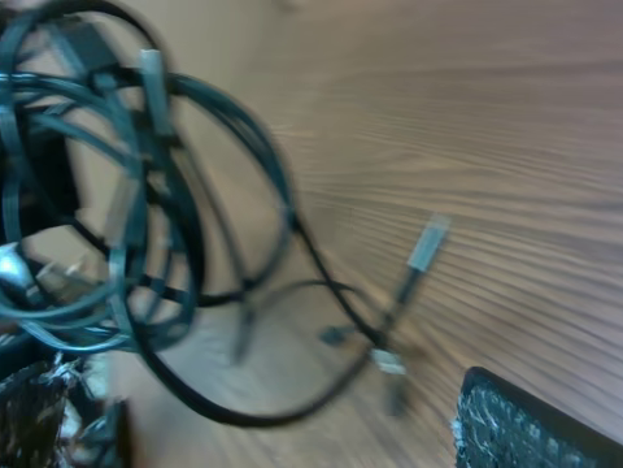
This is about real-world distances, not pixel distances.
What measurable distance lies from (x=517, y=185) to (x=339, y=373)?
18.9cm

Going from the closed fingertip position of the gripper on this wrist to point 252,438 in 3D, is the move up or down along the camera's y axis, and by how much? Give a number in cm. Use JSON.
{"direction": "down", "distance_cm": 15.0}

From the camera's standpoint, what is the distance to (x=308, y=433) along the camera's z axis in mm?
332

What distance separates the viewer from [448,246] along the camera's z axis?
320 millimetres

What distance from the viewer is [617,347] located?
21.9 cm

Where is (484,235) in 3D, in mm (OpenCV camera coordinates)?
(117, 1, 301)

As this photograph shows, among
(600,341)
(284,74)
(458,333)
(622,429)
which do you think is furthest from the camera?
(284,74)

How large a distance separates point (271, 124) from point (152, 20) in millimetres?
374

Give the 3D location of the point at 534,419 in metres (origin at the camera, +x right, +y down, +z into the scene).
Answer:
(0.037, 0.031, 0.074)

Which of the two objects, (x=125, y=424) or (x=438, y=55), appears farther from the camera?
(x=125, y=424)

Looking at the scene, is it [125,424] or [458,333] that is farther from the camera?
[125,424]

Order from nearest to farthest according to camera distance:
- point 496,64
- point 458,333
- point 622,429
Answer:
point 622,429, point 458,333, point 496,64

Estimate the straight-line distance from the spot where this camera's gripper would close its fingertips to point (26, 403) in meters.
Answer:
0.048

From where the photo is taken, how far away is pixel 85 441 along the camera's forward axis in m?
0.513

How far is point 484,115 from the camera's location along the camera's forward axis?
0.353 m

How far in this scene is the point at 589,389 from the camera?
0.219 metres

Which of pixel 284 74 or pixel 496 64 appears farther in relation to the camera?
pixel 284 74

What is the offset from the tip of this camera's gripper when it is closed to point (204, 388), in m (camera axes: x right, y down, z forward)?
(-0.113, 0.142, 0.379)

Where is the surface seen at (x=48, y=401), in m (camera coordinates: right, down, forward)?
(-0.052, 0.033, 0.078)

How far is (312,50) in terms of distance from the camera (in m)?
0.710

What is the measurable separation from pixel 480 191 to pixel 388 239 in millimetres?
83

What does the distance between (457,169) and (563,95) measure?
0.083 meters

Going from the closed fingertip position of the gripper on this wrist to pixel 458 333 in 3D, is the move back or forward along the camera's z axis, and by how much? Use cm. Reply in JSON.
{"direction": "forward", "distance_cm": 18.7}

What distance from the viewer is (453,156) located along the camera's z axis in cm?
35.7

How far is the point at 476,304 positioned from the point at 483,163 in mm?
113

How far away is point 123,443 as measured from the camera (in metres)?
0.530

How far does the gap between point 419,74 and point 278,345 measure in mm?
309
